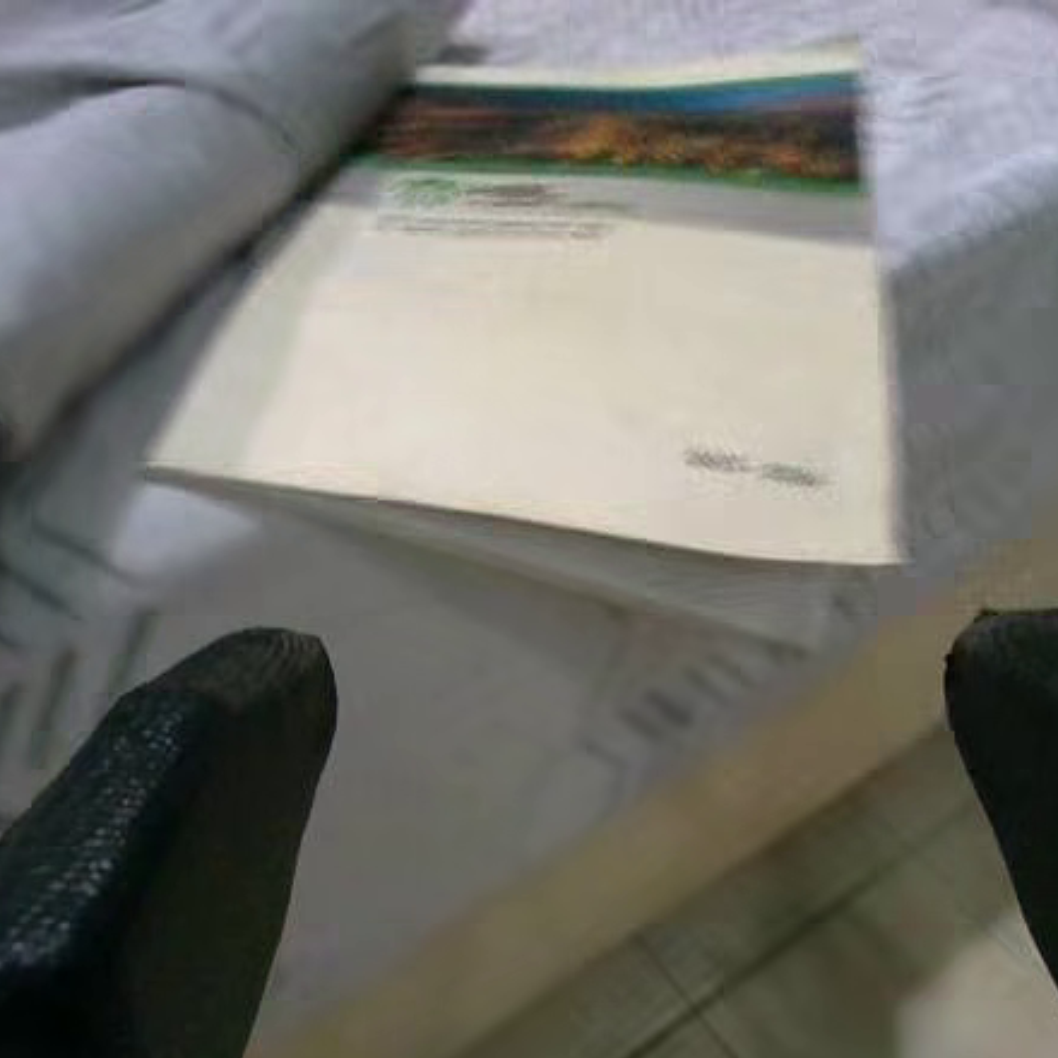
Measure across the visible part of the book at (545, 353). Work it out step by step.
Physical size ≈ 18.5 cm
Edge pixels: (200, 371), (883, 337)
Size in the image = √((883 − 200)² + (371 − 337)²) = 684 px
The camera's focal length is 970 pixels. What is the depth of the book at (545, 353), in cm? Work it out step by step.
Depth = focal length × physical size ÷ size in the image = 970 × 18.5 ÷ 684 = 26.2 cm
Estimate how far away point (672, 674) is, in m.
0.307
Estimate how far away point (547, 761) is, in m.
0.295
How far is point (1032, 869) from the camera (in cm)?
8.6
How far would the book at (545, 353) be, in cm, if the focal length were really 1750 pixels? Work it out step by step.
Depth = focal length × physical size ÷ size in the image = 1750 × 18.5 ÷ 684 = 47.3 cm
